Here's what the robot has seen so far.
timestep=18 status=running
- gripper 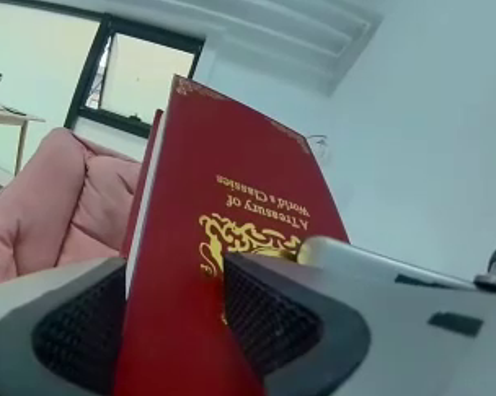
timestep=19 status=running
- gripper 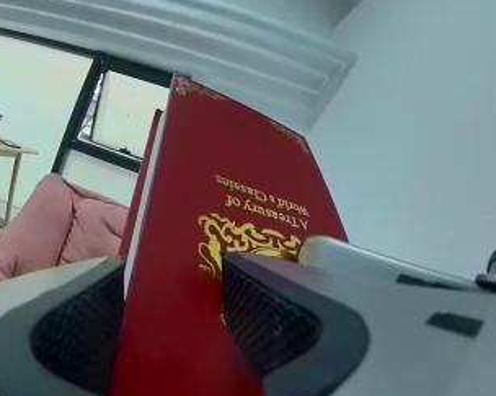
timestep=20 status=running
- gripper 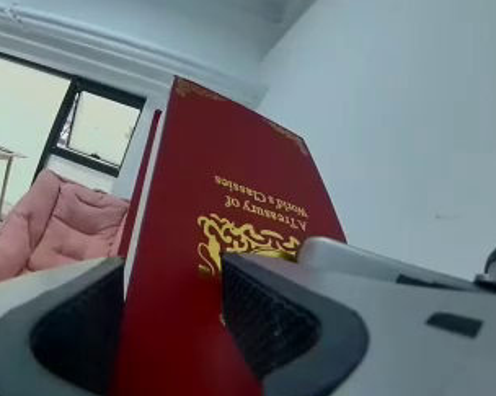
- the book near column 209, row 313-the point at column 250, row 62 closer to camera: The book near column 209, row 313
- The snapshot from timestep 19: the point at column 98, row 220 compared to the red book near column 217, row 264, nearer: The red book near column 217, row 264
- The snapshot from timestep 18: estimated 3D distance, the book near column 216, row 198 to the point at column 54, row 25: 2536 millimetres
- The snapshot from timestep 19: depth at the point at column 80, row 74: 1654 millimetres
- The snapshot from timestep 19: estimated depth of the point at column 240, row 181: 144 millimetres
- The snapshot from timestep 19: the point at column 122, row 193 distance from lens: 1931 millimetres
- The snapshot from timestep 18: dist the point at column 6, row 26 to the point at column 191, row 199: 2922 millimetres
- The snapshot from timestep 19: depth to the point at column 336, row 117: 1630 millimetres
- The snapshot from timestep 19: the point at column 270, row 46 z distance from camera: 1524 millimetres
